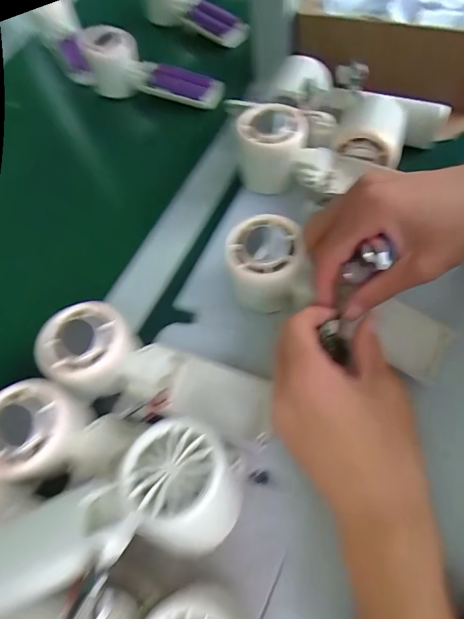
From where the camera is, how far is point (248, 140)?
0.303 meters

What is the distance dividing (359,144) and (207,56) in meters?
0.340

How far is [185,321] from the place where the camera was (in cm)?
30.4

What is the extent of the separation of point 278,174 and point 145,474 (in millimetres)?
255

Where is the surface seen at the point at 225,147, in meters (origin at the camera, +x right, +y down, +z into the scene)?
(-0.007, -0.167, 0.388)

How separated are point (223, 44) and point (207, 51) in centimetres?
3.8

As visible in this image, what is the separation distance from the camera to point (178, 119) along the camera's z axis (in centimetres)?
47.4

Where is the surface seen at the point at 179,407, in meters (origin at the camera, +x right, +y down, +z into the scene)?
(-0.036, 0.067, 0.258)

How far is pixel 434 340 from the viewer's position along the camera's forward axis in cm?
25.9

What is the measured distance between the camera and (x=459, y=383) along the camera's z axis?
247mm

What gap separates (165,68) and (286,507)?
1.546 feet

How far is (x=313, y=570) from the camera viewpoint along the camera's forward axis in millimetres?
220

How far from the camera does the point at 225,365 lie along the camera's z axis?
0.266 m

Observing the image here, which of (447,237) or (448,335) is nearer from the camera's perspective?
(447,237)

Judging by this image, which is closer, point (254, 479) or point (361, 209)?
point (361, 209)

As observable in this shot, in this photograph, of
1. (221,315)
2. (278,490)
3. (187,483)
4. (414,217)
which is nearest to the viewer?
(187,483)

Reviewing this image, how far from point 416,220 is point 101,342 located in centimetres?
21.0

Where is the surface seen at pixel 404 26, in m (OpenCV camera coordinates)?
(0.158, -0.259, 0.344)

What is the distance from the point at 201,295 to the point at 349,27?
310mm

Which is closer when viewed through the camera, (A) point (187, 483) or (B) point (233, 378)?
(A) point (187, 483)

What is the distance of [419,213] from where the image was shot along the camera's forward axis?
0.210m

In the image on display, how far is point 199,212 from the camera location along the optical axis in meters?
0.380

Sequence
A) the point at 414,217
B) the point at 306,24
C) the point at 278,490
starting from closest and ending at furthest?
the point at 414,217
the point at 278,490
the point at 306,24
